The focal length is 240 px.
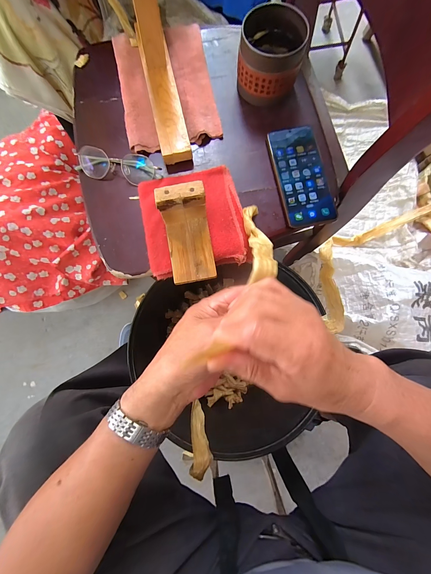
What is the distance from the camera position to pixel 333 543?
0.958 feet

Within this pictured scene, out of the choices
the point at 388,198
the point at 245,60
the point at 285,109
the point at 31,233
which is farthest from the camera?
the point at 388,198

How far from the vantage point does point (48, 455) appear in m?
0.26

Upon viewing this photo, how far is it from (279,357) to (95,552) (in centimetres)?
23.7

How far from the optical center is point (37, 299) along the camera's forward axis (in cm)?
66.8

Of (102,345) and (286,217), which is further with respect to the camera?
(102,345)

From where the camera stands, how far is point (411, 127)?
23.8 cm

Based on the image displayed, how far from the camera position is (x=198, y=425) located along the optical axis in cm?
39.2

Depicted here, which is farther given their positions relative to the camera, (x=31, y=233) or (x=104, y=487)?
(x=31, y=233)

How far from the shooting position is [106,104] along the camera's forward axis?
404 millimetres

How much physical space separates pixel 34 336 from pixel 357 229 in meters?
1.10

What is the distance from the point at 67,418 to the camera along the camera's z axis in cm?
28.7

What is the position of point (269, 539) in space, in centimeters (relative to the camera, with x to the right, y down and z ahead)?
(7.3, 34.1, 32.1)

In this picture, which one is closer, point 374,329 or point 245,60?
point 245,60

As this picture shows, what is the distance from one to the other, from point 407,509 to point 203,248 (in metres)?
0.41

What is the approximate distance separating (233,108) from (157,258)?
0.942ft

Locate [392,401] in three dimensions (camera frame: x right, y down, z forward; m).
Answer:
(0.143, 0.093, 0.194)

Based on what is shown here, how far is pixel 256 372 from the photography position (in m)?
0.18

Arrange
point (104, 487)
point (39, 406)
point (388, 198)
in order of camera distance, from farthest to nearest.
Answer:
point (388, 198) > point (39, 406) > point (104, 487)

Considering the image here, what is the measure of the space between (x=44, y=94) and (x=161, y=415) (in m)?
0.69

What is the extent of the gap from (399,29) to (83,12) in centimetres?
64.0

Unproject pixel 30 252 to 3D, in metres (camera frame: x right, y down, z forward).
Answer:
(-0.490, -0.091, 0.633)

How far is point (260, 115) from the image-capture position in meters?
0.39
